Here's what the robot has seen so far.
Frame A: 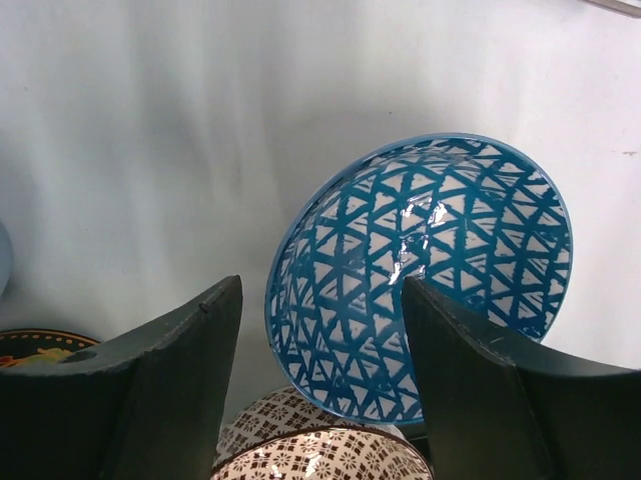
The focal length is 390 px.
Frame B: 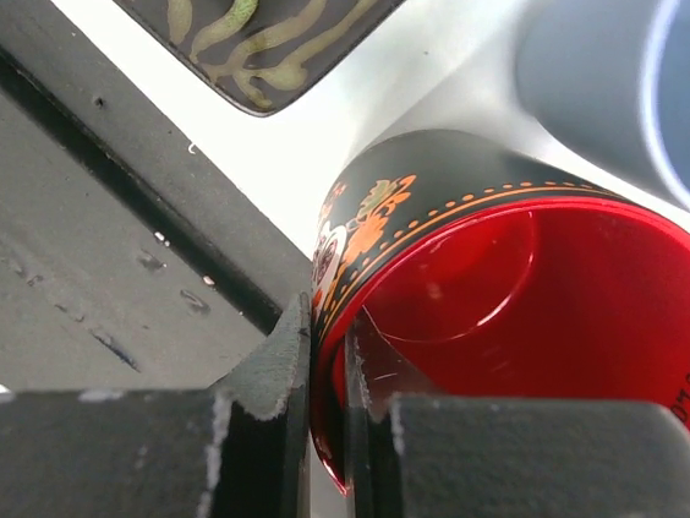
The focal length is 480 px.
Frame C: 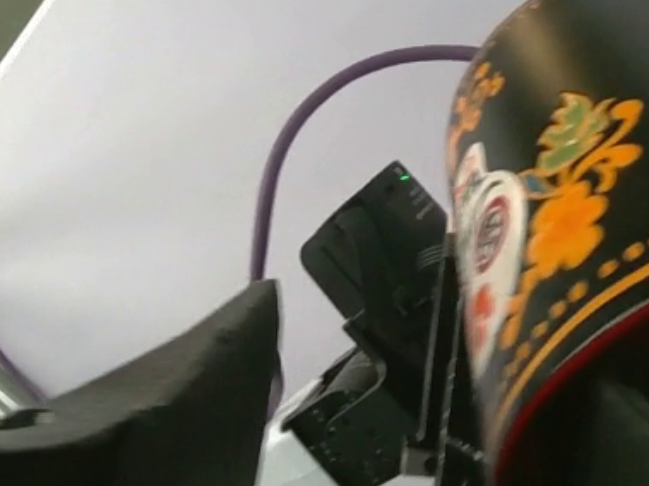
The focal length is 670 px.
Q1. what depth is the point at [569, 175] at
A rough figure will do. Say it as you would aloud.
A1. Eleven centimetres.

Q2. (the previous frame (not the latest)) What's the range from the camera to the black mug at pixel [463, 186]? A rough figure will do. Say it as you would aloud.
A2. Eleven centimetres.

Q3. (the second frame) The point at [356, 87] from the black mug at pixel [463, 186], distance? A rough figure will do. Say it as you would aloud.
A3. Ten centimetres.

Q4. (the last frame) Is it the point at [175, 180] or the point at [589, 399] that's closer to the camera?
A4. The point at [589, 399].

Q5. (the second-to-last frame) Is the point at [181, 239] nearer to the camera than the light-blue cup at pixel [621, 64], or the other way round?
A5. The light-blue cup at pixel [621, 64].

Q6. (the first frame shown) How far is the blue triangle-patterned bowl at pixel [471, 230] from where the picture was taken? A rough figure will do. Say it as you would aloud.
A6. Eighteen centimetres.

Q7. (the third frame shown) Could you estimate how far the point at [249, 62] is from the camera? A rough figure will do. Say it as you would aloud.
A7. Seventy-seven centimetres.

